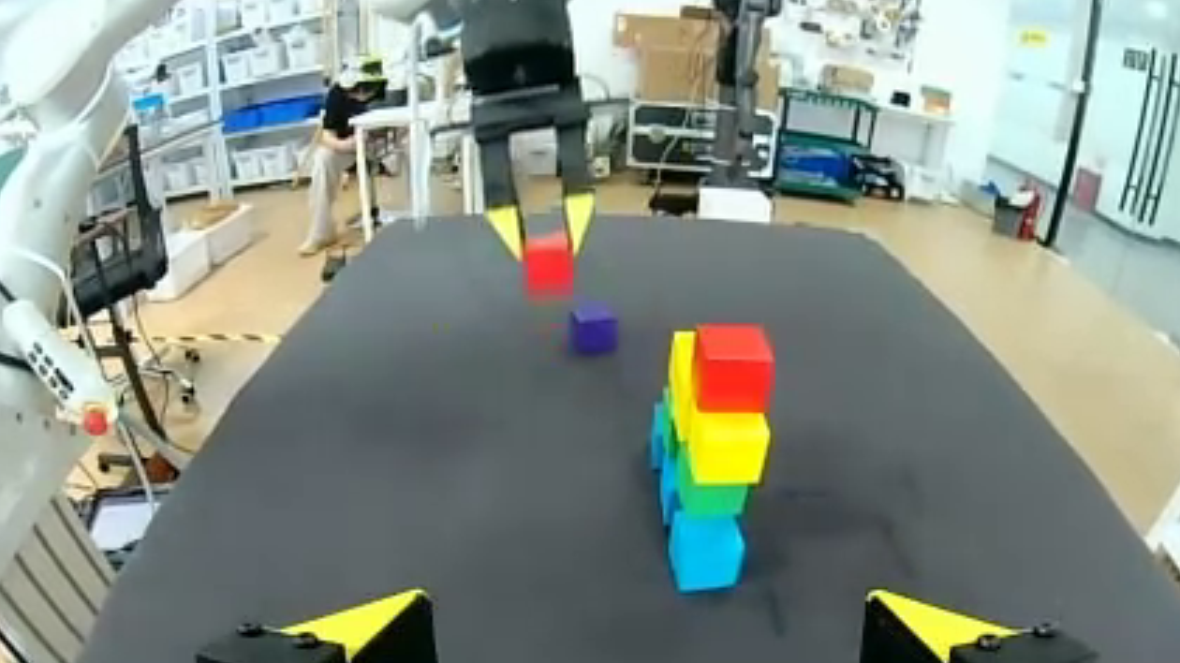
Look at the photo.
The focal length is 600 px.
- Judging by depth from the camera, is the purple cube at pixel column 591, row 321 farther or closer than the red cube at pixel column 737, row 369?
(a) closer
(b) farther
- (b)
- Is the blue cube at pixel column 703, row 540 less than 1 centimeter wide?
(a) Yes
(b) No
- (b)
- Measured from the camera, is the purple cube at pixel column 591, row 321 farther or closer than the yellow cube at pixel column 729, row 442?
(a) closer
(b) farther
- (b)
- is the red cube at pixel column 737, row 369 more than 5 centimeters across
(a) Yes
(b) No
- (b)
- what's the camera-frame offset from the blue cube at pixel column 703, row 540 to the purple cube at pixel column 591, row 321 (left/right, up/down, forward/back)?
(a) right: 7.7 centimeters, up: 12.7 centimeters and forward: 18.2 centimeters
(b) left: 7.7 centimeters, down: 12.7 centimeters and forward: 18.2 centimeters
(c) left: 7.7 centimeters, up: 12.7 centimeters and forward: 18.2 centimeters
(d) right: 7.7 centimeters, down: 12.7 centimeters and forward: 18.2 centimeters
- (c)
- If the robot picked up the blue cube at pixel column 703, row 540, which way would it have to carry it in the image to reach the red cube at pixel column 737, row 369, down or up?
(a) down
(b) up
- (b)
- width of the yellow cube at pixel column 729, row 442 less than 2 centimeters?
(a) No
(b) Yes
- (a)
